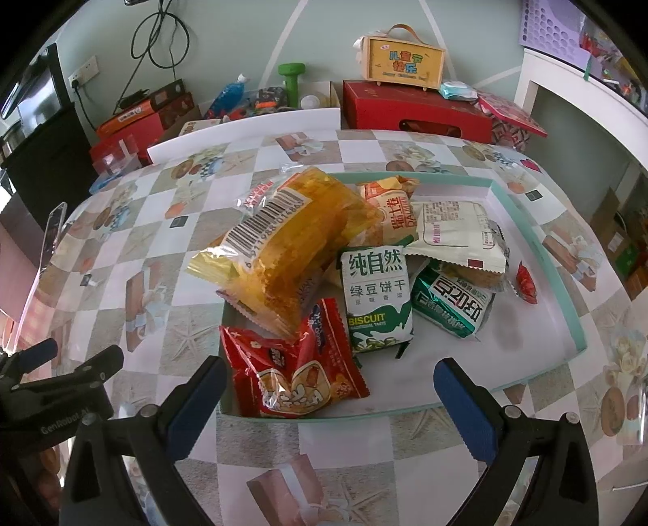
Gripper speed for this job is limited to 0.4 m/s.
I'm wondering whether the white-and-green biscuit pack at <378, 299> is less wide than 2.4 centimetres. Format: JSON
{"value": false}
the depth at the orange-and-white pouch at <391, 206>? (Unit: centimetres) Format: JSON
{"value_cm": 20.1}
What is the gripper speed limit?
The gripper speed limit is 0.4 m/s.
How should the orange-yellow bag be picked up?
Gently, without crushing or tearing it.
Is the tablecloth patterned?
Yes, the tablecloth is patterned.
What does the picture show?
A robot gripper faces a shallow tray of packaged snacks on a patterned tablecloth, with boxes and clutter behind.
